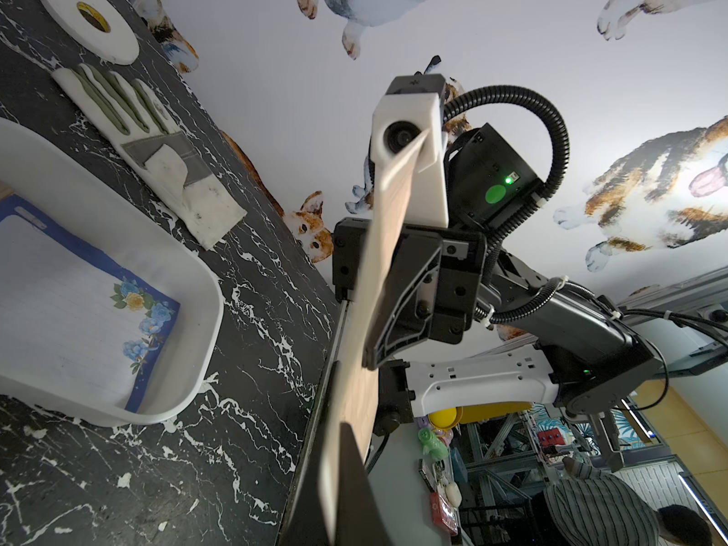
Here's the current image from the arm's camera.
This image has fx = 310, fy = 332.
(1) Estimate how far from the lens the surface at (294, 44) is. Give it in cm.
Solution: 55.5 cm
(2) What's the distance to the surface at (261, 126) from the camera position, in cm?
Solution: 62.3 cm
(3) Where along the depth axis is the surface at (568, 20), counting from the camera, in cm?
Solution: 51.1 cm
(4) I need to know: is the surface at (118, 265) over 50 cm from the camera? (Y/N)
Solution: N
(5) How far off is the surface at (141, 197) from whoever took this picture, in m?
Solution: 0.362 m
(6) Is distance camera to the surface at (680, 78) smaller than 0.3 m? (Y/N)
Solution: N
